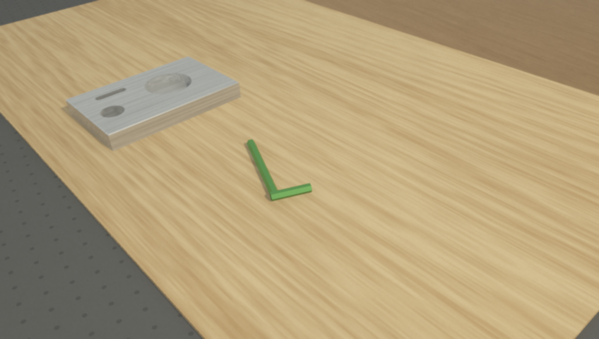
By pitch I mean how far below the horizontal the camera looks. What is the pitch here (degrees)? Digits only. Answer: 35
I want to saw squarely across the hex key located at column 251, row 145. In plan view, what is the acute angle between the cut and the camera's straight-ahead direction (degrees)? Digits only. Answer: 72
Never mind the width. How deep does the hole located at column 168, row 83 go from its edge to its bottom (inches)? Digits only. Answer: 0.2
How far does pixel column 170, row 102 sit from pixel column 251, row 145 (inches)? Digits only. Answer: 2.5
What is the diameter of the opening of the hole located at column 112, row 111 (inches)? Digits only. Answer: 0.6
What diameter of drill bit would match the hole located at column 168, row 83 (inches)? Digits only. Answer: 1.2
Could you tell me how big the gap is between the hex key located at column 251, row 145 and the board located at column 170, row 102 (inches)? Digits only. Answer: 1.9
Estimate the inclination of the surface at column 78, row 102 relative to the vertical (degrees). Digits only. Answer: 90
